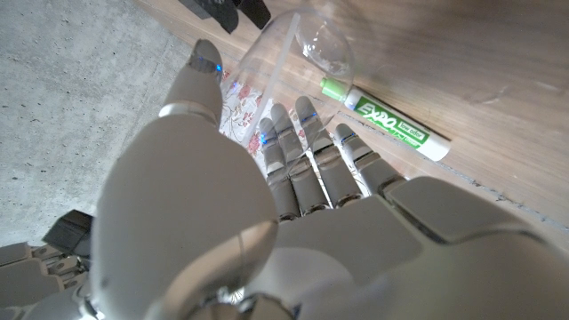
Does the spot at pixel (x=446, y=60) lie farther from the camera than the spot at pixel (x=44, y=85)?
=> no
What depth does the camera see the spot at pixel (x=339, y=28) at?
=> 119 mm
how far behind the spot at pixel (x=181, y=236), depth-wise, is the spot at pixel (x=165, y=82)?
=> 681 mm
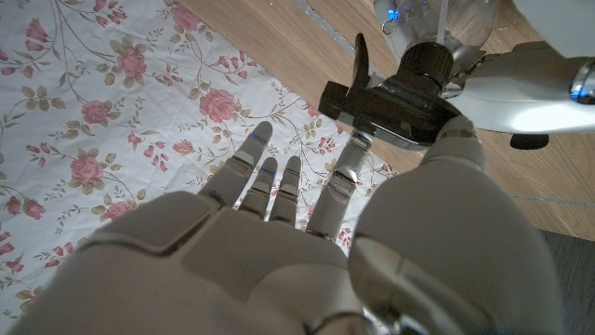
What depth does the camera see the spot at pixel (x=138, y=145) at?
=> 481 mm
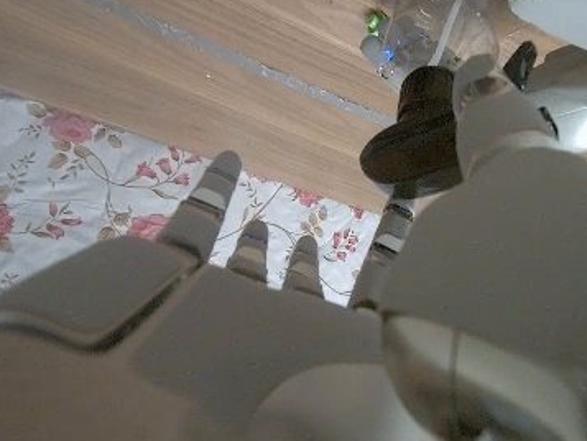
What depth does the camera see the spot at pixel (x=286, y=155) at?
=> 552 mm
